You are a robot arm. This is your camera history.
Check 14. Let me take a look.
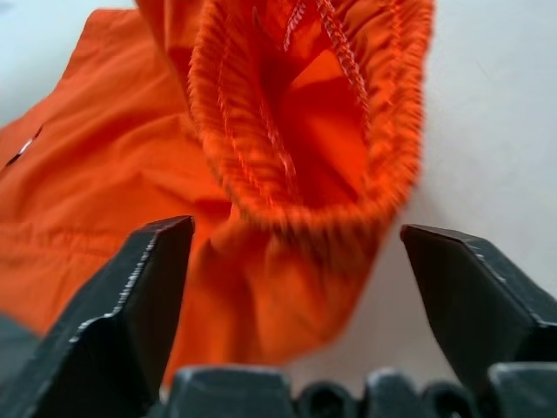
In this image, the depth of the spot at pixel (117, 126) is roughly 9.3 inches.
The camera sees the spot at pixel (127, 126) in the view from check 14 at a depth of 9.3 inches.
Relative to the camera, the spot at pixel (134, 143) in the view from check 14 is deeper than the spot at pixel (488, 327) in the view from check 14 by 6.3 inches.
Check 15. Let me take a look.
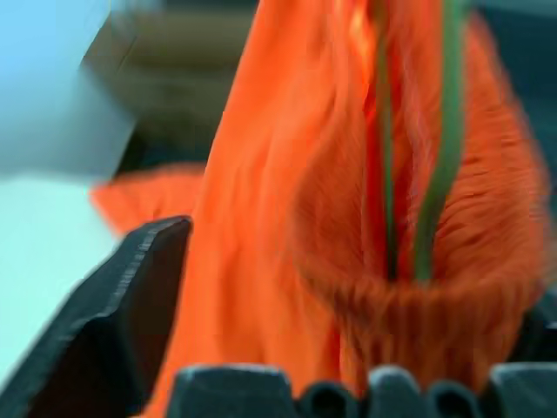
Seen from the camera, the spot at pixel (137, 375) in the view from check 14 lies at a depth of 2.5 inches.
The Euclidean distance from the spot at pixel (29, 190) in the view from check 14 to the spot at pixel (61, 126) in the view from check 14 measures 2.0 inches.
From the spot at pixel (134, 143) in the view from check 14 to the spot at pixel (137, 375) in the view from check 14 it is 7.6 inches.
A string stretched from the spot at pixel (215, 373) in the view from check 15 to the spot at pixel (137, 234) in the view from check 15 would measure 1.6 inches.
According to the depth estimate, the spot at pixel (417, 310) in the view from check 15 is 2.9 inches from the camera.
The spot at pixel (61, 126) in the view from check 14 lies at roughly 9.6 inches from the camera.
